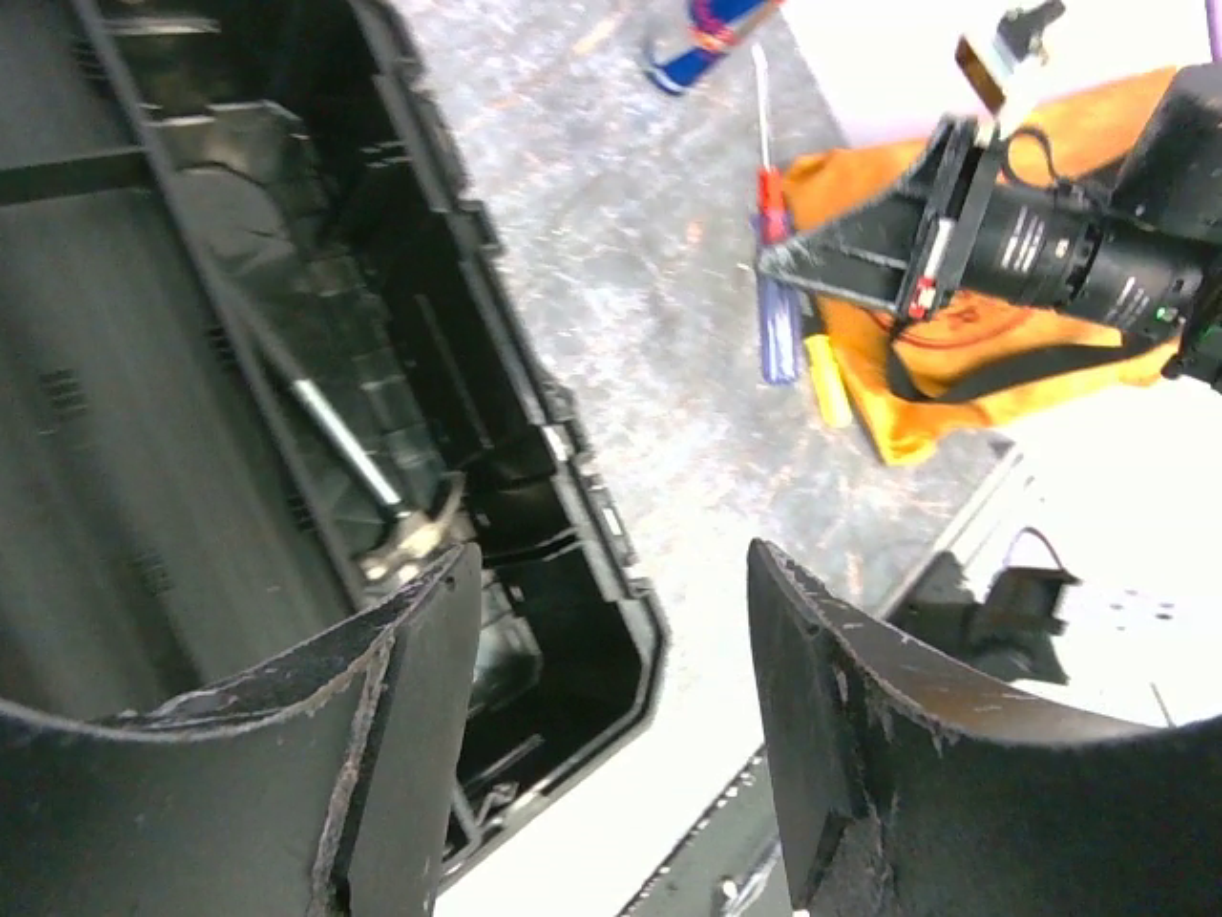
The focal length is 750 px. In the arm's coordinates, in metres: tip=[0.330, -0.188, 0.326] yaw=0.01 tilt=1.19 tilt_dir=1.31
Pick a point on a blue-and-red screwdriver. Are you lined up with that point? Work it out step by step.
Blue-and-red screwdriver: at (783, 363)
Spot straight below the gripper: (300, 615)
Offset right in the image ≈ 0.216 m
Offset up in the image ≈ 0.138 m
Image right, in the arm's axes = (cos(yaw), sin(yaw)) = (cos(0.01), sin(0.01)) = (1.000, 0.010)
Image up, in the arm's axes = (-sin(yaw), cos(yaw)) = (-0.010, 1.000)
Move = offset right × image right + offset up × image up = 0.216 × (1.000, 0.010) + 0.138 × (-0.010, 1.000) = (0.215, 0.140) m
New position = tip + move = (0.330, -0.188) + (0.215, 0.140) = (0.545, -0.048) m
Length of the move = √(0.215² + 0.140²) = 0.257 m
Lined up (within 0.02 m)? 0.257 ≥ 0.02, so no
